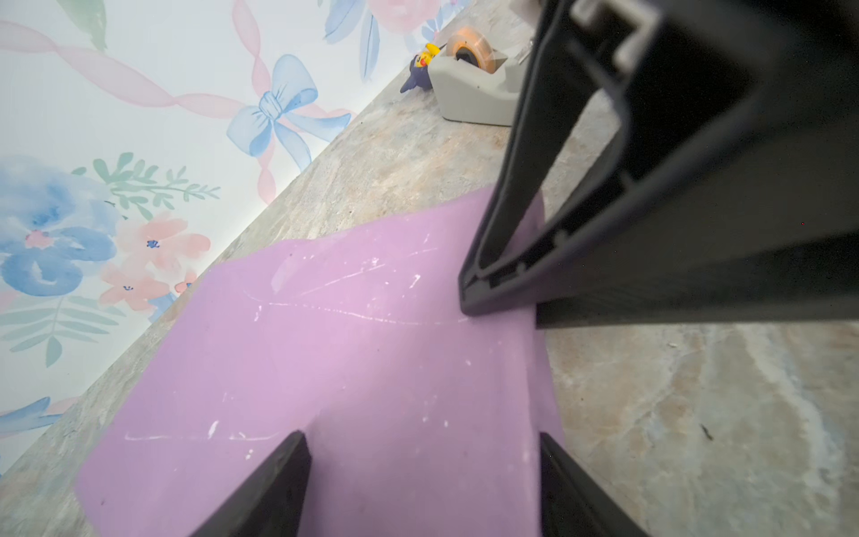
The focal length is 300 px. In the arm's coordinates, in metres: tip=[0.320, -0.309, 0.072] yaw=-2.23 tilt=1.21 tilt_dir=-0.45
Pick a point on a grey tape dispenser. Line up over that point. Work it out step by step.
Grey tape dispenser: at (469, 93)
Where the gripper would land: (486, 476)
Error right in the image ≈ 0.038 m (measured in the arm's xy plane; from this camera angle, the point appears left of the landing spot)
Error up in the image ≈ 0.271 m
Image right, in the arm's axes = (cos(yaw), sin(yaw)) = (cos(-2.23), sin(-2.23)) = (-0.612, -0.790)
Image up, in the arm's axes = (-sin(yaw), cos(yaw)) = (0.790, -0.612)
Move = error right · image right + error up · image up = 0.038 · (-0.612, -0.790) + 0.271 · (0.790, -0.612) = (0.191, -0.196) m
New position = tip + move = (0.320, -0.309) + (0.191, -0.196) = (0.511, -0.505) m
Distance to move = √(0.191² + (-0.196)²) = 0.274 m
Lined up before the move (within 0.02 m)? 0.274 ≥ 0.02, so no
